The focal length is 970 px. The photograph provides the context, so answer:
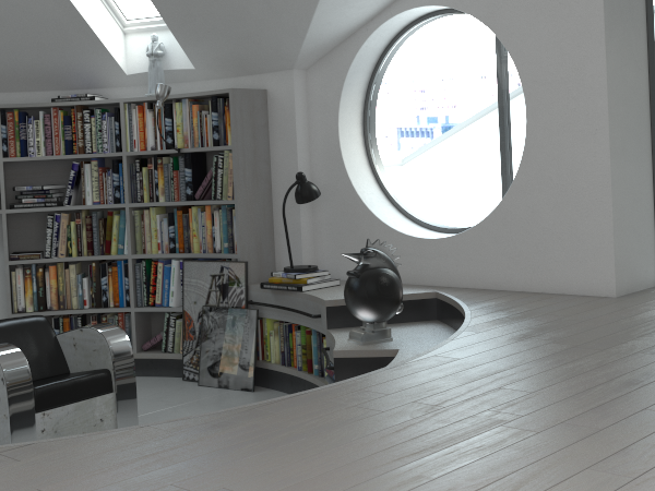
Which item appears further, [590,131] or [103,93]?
[103,93]

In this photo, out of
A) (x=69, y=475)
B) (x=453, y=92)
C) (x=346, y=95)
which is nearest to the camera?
(x=69, y=475)

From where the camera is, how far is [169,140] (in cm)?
696

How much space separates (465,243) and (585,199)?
86cm

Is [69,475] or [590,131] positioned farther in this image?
[590,131]

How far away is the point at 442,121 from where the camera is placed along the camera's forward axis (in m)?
36.3

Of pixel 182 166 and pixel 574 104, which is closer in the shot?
pixel 574 104

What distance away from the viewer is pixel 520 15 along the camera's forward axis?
5.57 meters

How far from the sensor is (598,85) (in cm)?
529

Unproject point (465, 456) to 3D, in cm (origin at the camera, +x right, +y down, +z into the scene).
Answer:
(37, 57, 265)

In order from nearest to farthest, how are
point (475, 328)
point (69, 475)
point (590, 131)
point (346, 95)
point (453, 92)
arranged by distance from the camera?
point (69, 475)
point (475, 328)
point (590, 131)
point (346, 95)
point (453, 92)

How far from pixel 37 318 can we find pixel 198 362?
5.12 ft

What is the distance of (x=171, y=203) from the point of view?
6.97 metres

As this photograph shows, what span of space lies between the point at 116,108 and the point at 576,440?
5.11 metres

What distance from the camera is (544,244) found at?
221 inches

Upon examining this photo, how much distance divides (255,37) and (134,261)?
193cm

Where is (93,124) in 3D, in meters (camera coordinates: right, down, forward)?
(-1.74, -0.89, 7.09)

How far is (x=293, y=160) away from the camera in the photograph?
6.74 metres

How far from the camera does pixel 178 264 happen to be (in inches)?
277

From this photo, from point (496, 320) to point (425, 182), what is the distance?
71.3 ft

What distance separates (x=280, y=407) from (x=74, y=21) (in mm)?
4327

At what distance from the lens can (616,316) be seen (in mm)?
4733

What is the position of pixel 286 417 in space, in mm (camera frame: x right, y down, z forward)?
(-132, 550, 3141)
